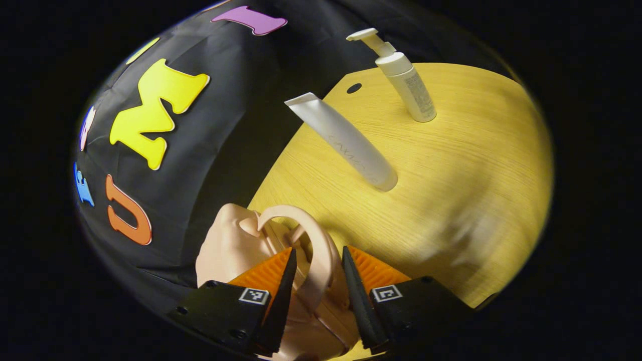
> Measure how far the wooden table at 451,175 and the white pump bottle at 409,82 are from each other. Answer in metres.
Approximately 0.132 m.
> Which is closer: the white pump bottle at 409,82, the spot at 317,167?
The white pump bottle at 409,82 is the nearer one.
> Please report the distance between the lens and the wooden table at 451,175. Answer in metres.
The depth is 0.134 m.
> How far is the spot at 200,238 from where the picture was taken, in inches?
Depth: 16.2 in.
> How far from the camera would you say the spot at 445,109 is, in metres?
The camera is 0.165 m from the spot at 445,109.
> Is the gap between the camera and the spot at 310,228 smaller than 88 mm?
No
